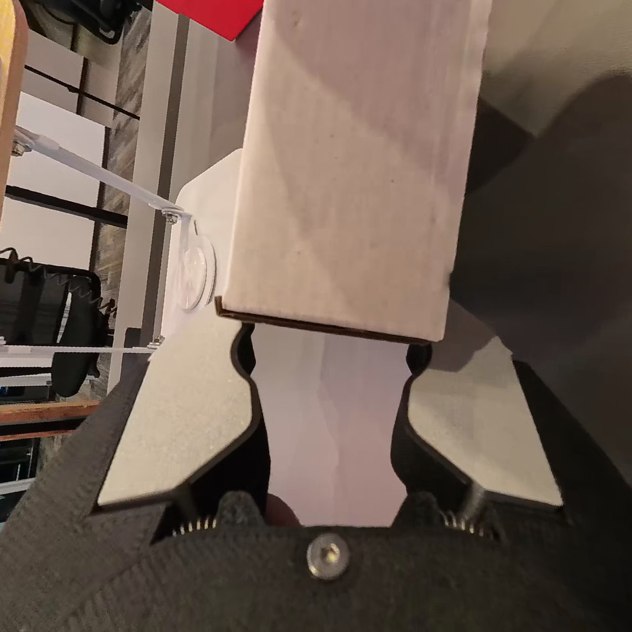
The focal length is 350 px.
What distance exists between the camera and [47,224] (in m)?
3.886

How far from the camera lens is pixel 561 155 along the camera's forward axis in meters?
0.126

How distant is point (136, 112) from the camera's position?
137.71 inches

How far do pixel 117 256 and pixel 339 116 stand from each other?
3922mm

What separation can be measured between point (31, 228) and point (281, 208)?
4.831 m

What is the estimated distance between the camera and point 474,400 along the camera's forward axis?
7.6 centimetres

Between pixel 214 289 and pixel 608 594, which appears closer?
pixel 608 594

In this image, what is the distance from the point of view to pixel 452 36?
7.5cm

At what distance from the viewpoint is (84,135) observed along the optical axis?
406.1cm

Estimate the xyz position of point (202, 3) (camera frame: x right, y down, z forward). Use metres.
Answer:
(-0.098, -0.273, 0.307)

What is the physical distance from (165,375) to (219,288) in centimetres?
23.3

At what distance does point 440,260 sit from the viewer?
76 millimetres

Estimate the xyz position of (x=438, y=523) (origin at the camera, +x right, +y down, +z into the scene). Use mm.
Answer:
(20, 34, 55)

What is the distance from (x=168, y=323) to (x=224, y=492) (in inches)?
13.80

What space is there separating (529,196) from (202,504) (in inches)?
5.89

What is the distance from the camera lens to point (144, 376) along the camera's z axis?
86mm

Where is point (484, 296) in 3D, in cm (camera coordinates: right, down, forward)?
(7.1, -0.8, 14.2)

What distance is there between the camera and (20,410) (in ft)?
7.154
